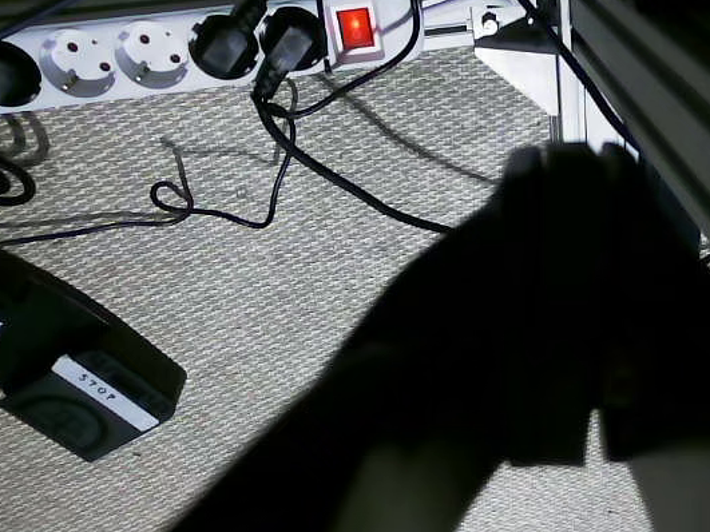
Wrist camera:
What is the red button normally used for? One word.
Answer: Switching
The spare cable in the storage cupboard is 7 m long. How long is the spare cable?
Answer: The spare cable is 7 m long.
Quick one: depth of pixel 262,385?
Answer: 79.1 cm
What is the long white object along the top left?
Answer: A power strip
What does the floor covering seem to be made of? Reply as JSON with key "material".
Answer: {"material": "woven fabric"}
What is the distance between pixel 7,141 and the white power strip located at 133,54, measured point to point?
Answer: 17.1 cm
